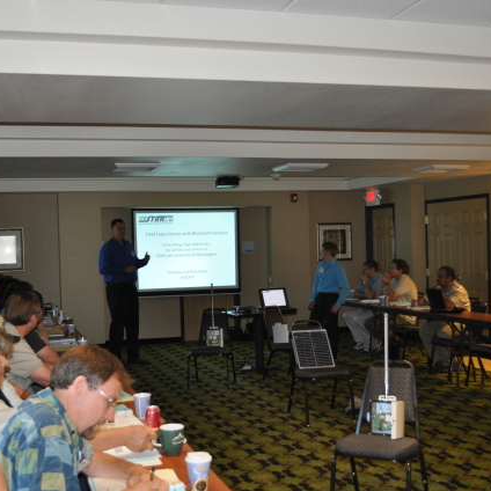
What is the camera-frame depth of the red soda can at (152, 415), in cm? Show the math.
Edge pixels: (153, 405), (153, 428)
Real size across the view ≈ 11.0 cm
Size in the image = 428 - 405 = 23 px
Focal length ≈ 660 px
Depth = focal length * real size / size in the image = 660 * 11.0 / 23 = 315.7 cm
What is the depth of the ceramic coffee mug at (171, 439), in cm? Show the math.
Edge pixels: (171, 423), (171, 456)
Real size across the view ≈ 13.5 cm
Size in the image = 456 - 423 = 33 px
Depth = focal length * real size / size in the image = 660 * 13.5 / 33 = 270.0 cm
